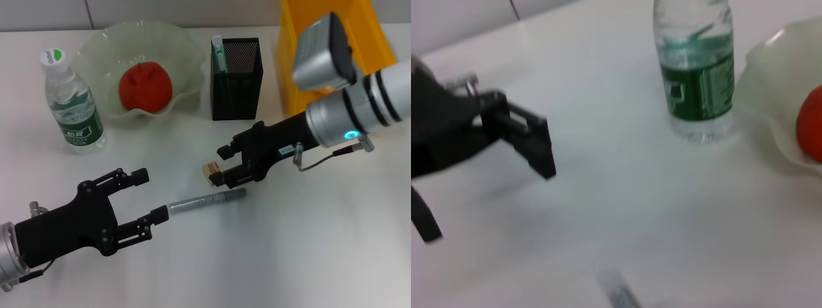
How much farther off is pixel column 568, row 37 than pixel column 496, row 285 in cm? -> approx. 31.2 centimeters
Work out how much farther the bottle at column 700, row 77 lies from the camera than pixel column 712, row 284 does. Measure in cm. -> approx. 5.2 centimeters
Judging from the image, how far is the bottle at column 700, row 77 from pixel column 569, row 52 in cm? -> approx. 30.1 centimeters
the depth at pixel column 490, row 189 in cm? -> approx. 36.3 centimeters
